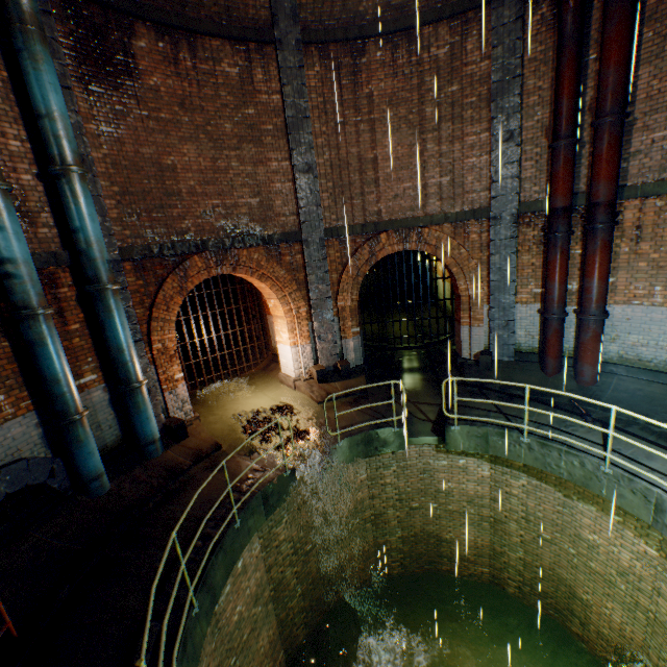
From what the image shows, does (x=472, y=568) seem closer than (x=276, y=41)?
No

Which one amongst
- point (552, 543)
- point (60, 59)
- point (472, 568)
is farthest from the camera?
point (472, 568)

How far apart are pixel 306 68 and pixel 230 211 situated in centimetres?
439

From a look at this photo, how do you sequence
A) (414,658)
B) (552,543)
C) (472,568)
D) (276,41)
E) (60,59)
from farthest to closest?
1. (414,658)
2. (472,568)
3. (276,41)
4. (552,543)
5. (60,59)

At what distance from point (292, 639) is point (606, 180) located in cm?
1284

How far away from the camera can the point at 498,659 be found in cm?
977

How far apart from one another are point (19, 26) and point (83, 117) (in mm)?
1433

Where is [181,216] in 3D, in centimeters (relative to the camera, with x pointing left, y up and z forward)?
(379, 293, 834)

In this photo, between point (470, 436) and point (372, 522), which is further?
point (372, 522)

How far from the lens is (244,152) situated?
8.98m

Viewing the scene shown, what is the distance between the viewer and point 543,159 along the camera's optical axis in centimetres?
847

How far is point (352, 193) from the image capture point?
10.0 meters

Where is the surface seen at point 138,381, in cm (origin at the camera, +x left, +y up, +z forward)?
(422, -105, 721)

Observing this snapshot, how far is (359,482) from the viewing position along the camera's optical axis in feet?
28.7

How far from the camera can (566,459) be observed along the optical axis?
264 inches

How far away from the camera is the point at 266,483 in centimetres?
673

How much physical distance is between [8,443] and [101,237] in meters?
3.96

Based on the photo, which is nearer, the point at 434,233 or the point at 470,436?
the point at 470,436

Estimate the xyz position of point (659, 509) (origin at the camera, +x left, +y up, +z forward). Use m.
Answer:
(-5.32, -2.87, 5.45)

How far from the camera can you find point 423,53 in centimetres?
891

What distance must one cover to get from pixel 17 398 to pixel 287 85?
367 inches

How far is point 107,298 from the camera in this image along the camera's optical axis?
6.66 meters

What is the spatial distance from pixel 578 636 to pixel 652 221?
9.60 metres
